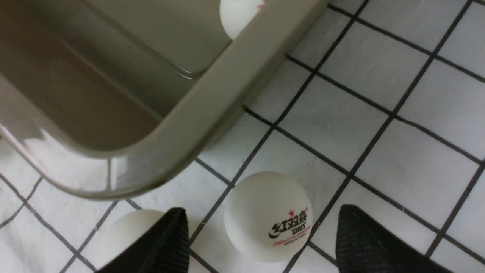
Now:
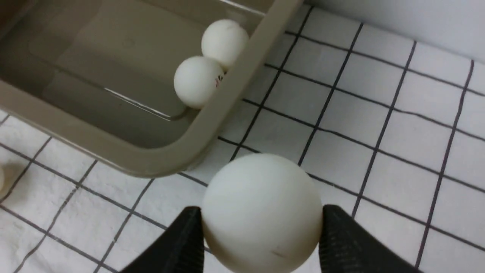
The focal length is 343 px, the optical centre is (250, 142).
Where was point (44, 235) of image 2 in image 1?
[22, 204]
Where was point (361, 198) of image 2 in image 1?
[443, 237]
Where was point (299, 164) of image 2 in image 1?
[355, 169]
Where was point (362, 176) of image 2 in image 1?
[452, 205]
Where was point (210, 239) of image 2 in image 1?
on the gripper
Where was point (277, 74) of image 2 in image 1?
[348, 24]
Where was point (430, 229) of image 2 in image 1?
out of view
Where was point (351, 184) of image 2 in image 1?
[431, 213]
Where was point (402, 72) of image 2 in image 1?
out of view
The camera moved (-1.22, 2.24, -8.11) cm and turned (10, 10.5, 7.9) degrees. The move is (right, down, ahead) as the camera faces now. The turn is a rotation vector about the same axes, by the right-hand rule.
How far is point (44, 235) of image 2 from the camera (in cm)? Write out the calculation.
Same point in image 1: (22, 204)
Lens distortion: small
Without the rotation = (22, 204) rotated by (-10, -10.5, -7.9) degrees = (-83, 328)
Shift in x = -83 − 44 = -127 px
Pixels from centre = -83 − 250 = -333 px
Depth = (focal length × move right − pixels from centre × move ahead) / shift = (343 × (-1.22) − (-333) × (-8.11)) / (-127) = (-418.46 − 2700.63) / (-127) = -3119.09 / (-127) = 24.6 cm
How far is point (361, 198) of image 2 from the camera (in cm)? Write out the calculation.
Same point in image 1: (443, 237)
Lens distortion: small
Without the rotation = (443, 237) rotated by (-10, -10.5, -7.9) degrees = (390, 271)
Shift in y = 271 − 198 = 73 px
Pixels from centre = 271 − 142 = 129 px
Depth = (focal length × move down − pixels from centre × move ahead) / shift = (343 × 2.24 − 129 × (-8.11)) / 73 = (768.32 − (-1046.19)) / 73 = 1814.51 / 73 = 24.9 cm
